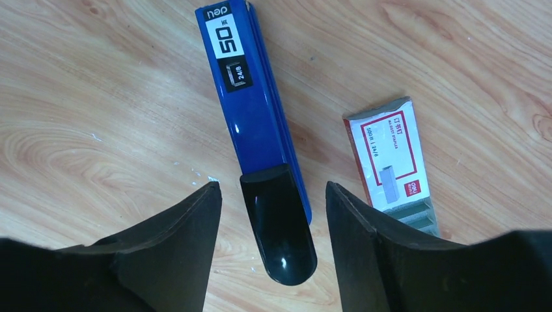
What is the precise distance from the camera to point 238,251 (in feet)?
0.684

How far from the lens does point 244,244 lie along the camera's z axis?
20.6 centimetres

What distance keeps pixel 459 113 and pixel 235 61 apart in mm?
148

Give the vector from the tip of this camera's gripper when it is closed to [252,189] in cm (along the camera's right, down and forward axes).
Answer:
(-0.4, -0.2, -1.9)

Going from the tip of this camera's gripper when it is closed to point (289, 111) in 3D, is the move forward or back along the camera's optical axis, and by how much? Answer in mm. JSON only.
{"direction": "forward", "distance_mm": 27}

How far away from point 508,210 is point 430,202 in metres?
0.067

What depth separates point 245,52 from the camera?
5.02 inches

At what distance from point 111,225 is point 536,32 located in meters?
0.301

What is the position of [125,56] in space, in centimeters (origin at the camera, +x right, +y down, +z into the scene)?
(-8.7, -5.8, 16.3)

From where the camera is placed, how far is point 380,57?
167 millimetres

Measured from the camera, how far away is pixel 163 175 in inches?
7.38

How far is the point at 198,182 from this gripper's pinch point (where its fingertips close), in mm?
61

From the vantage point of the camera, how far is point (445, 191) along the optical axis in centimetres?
19.7

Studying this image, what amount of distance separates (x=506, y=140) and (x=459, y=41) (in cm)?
7.7

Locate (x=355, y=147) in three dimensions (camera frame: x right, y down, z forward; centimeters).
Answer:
(5.1, -0.4, 17.3)

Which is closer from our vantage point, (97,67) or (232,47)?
(232,47)

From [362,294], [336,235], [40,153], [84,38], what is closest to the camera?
[362,294]

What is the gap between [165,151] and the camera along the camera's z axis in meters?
0.183

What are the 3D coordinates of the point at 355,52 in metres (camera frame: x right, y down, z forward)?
(0.049, -0.061, 0.166)

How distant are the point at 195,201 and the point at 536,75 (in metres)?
0.216

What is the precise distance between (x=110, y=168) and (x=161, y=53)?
0.274ft

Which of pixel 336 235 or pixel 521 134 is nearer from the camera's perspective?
pixel 336 235

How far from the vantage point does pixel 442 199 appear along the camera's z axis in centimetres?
19.9

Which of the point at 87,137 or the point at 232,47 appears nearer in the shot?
the point at 232,47

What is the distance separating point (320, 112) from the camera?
177 mm

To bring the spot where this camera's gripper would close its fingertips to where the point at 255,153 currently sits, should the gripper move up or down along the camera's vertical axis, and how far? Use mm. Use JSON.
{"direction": "up", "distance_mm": 19}

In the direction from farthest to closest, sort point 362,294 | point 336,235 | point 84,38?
point 84,38 → point 336,235 → point 362,294
